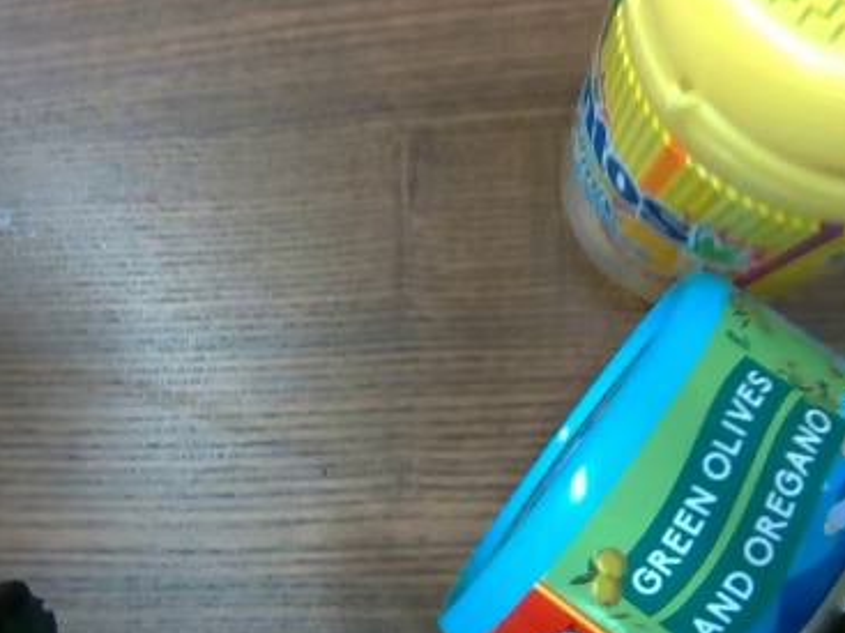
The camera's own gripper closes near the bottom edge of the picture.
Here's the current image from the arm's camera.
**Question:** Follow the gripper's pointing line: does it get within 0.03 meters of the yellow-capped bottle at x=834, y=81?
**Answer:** No.

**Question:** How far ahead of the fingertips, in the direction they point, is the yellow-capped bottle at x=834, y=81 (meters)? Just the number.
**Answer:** 0.008

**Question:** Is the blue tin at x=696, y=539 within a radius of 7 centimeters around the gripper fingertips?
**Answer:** Yes.

